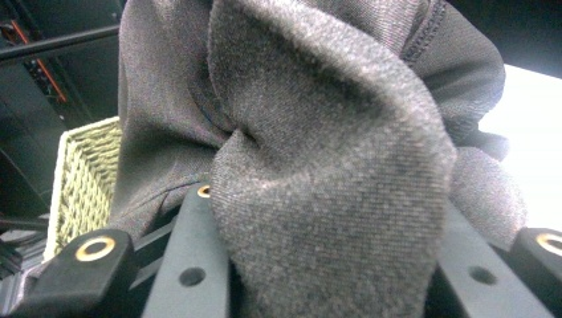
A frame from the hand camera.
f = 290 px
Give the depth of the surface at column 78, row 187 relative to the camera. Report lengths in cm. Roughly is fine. about 29 centimeters
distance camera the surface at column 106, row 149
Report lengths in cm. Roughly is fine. about 35 centimeters
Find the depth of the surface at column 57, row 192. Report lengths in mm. about 246 millimeters
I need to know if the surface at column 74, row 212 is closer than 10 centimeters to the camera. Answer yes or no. no
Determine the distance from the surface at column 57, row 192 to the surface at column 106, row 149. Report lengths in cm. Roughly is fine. about 11 centimeters
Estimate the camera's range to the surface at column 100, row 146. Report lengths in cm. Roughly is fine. about 34 centimeters
